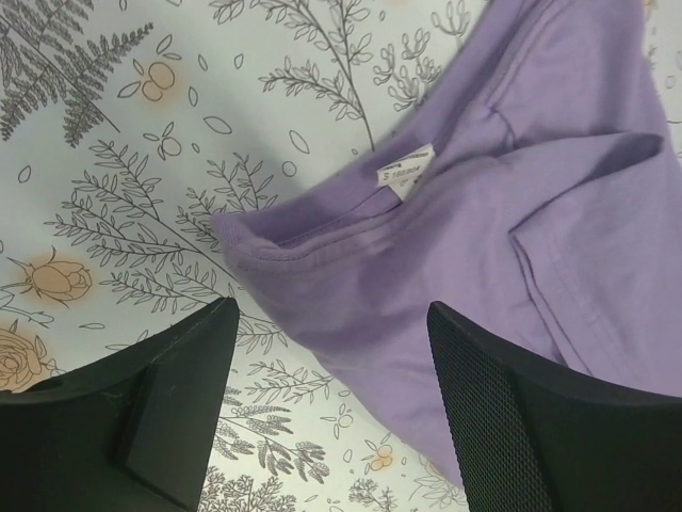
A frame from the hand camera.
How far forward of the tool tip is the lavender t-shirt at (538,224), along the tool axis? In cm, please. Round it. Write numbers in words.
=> seven centimetres
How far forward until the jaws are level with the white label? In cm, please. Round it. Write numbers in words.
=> six centimetres
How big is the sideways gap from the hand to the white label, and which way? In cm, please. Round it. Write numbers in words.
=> right three centimetres
